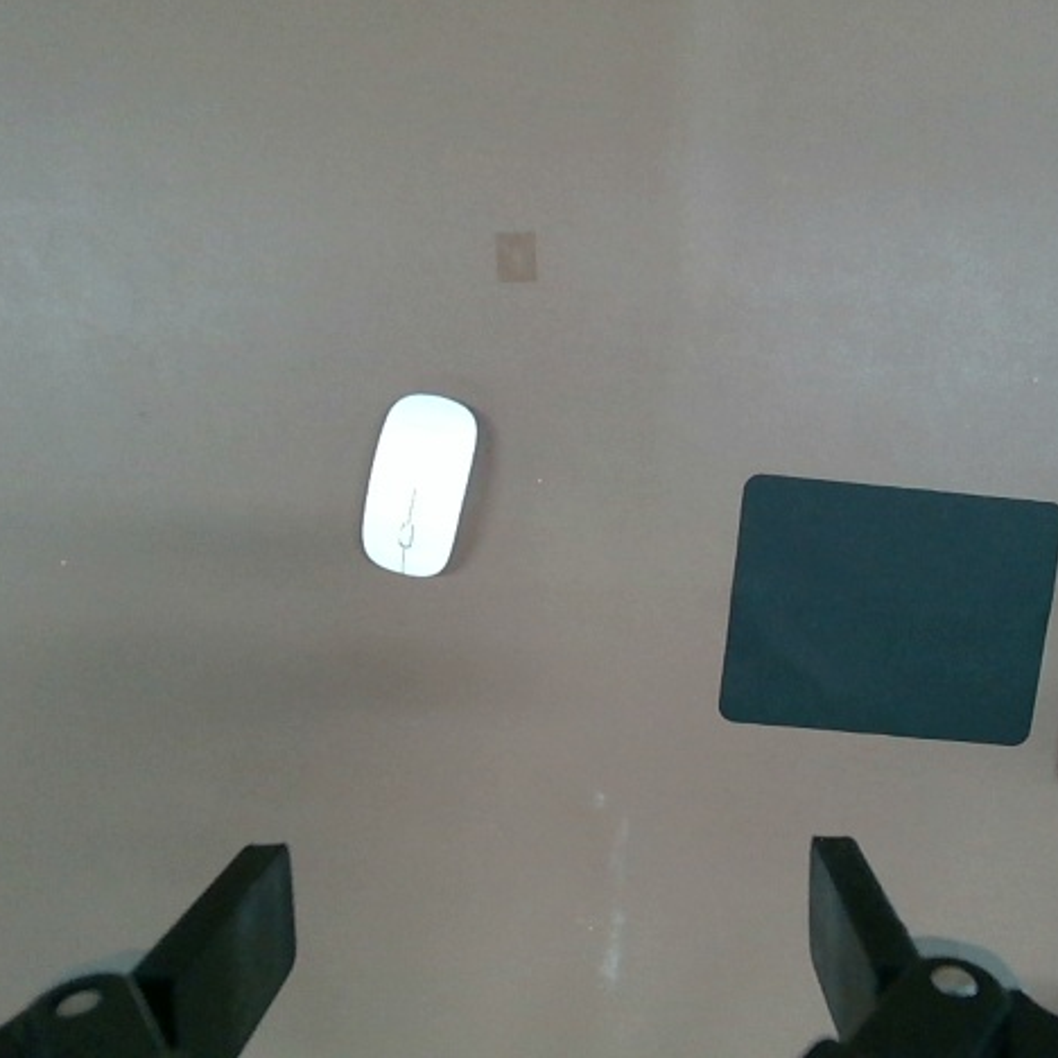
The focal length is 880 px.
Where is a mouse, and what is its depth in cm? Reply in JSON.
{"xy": [419, 475], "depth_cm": 53.3}
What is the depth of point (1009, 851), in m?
0.59
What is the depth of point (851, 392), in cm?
54.5
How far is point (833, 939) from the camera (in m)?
0.13
